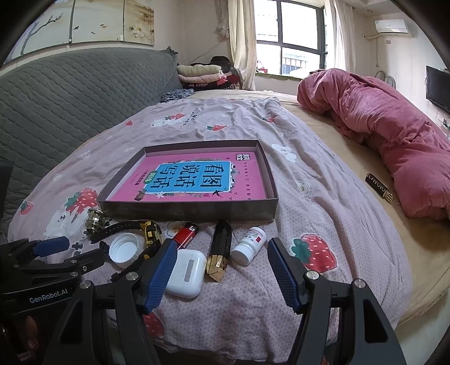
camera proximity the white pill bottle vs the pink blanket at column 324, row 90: white pill bottle
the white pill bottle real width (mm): 26
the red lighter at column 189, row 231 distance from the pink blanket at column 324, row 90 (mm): 874
